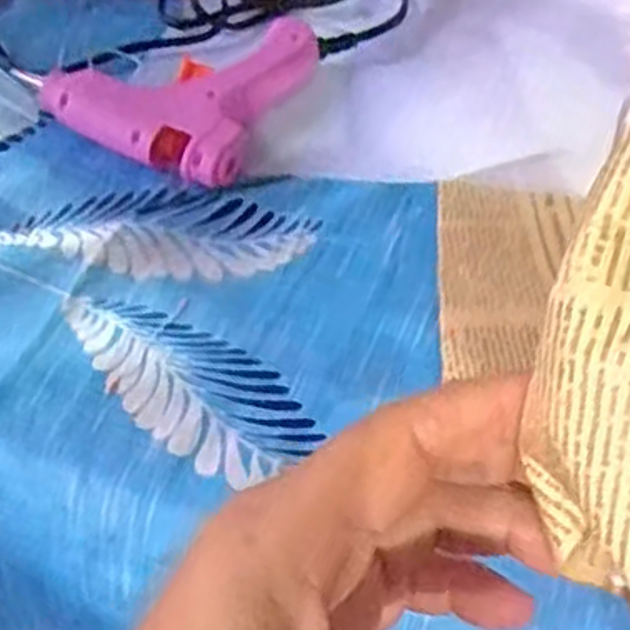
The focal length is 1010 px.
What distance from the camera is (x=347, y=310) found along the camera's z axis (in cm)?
40.7

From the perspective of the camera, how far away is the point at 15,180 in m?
0.460

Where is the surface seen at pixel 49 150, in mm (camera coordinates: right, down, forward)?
(-123, -75, 473)

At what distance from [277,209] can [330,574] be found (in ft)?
0.913

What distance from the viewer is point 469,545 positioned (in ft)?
0.742

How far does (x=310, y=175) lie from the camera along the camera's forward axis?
1.519 feet

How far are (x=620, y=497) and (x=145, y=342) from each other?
252 millimetres

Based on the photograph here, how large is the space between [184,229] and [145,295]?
4.1 centimetres

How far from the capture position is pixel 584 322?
179mm

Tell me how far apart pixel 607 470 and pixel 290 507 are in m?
0.056

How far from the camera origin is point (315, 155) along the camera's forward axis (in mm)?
473

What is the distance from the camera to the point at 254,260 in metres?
0.424

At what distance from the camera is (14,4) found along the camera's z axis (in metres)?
0.559

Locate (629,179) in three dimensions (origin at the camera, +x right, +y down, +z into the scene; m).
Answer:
(0.054, -0.023, 0.182)

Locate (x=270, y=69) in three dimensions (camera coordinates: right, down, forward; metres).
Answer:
(-0.021, -0.114, 0.488)

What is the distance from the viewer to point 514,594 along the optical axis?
9.12 inches
